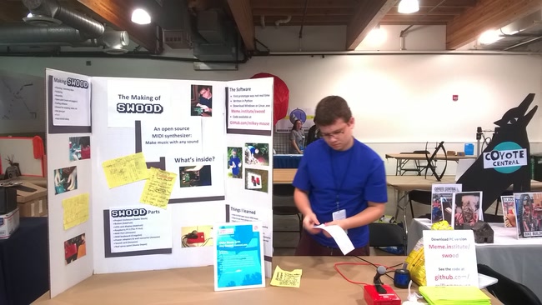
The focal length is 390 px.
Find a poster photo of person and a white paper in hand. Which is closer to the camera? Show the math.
Poster photo of person: pixel (467, 208), depth: about 225.6 cm
White paper in hand: pixel (338, 237), depth: about 165.6 cm
Compare the depths: 165.6 < 225.6
Answer: white paper in hand
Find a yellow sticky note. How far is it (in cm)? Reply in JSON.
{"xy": [125, 170], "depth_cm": 172.2}
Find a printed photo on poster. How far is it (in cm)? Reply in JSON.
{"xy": [529, 214], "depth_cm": 218.5}
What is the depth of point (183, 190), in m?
1.76
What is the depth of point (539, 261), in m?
2.19
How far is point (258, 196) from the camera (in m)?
1.68
